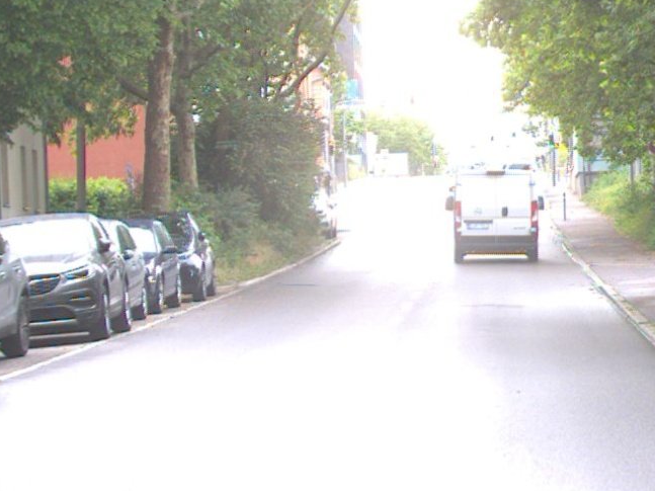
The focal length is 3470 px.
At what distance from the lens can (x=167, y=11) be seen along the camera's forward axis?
201 ft

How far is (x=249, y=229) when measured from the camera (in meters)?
71.0

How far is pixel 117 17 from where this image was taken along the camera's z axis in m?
61.3

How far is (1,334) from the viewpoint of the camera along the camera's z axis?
3669 cm

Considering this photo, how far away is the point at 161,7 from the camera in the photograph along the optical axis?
6145 cm

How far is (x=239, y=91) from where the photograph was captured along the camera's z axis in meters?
74.8
